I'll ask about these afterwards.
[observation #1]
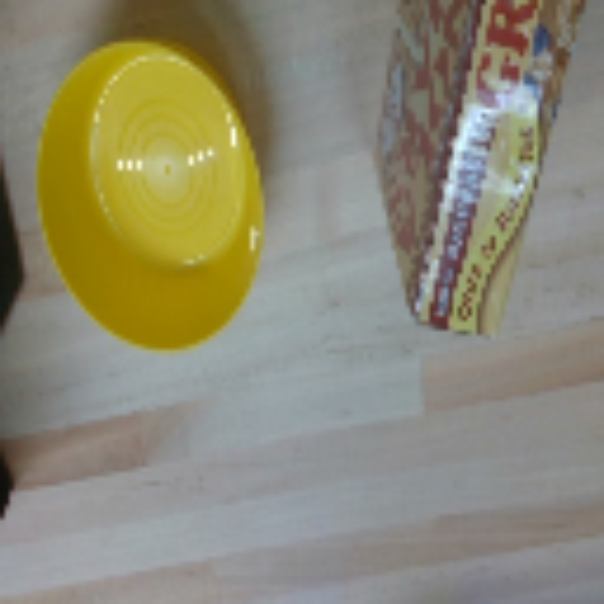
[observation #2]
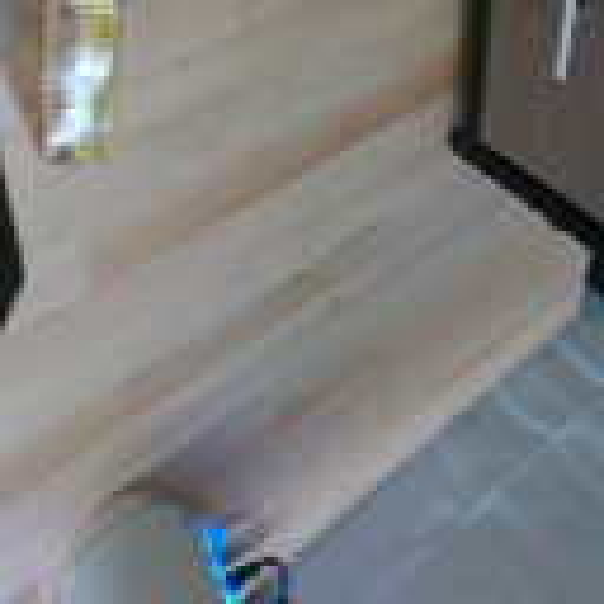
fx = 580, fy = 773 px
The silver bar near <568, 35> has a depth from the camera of 18.8 in.
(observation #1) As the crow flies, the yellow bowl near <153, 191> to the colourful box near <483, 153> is 8.2 in.
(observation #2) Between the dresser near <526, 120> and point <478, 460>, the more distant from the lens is point <478, 460>.
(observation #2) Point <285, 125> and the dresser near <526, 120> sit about 9.1 in from each other.
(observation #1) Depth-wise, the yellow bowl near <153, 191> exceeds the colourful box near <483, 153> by 5.3 in.
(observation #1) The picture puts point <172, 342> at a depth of 13.3 in.
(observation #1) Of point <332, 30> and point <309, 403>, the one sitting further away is point <309, 403>.
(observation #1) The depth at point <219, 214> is 13.9 in.
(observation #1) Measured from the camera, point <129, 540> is 17.6 in away.
